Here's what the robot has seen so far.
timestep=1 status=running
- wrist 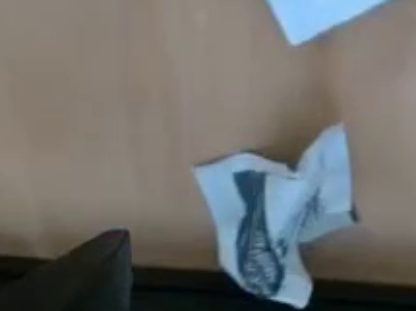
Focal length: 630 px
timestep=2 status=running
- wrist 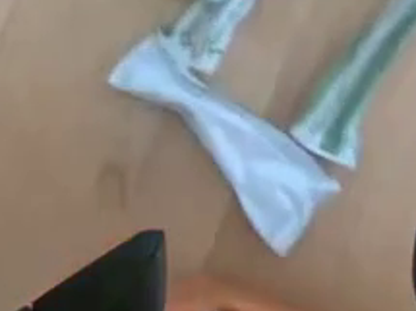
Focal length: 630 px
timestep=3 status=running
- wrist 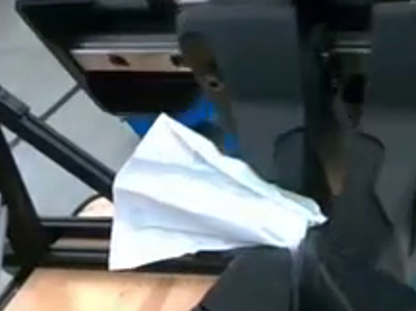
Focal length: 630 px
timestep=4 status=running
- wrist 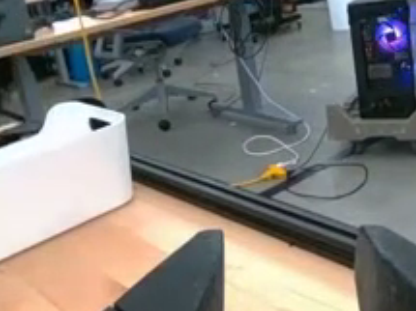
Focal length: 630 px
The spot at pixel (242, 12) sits 315.2 centimeters from the camera.
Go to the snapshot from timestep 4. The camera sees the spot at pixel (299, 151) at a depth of 295.8 centimeters.
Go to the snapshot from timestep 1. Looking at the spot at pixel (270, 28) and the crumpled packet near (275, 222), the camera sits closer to the spot at pixel (270, 28).
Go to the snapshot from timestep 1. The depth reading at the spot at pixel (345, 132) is 14.5 centimeters.
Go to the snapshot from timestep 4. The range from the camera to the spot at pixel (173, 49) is 491.5 centimeters.
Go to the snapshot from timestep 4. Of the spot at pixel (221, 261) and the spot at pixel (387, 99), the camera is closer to the spot at pixel (221, 261).
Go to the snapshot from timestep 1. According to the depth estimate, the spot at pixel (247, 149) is 15.3 centimeters from the camera.
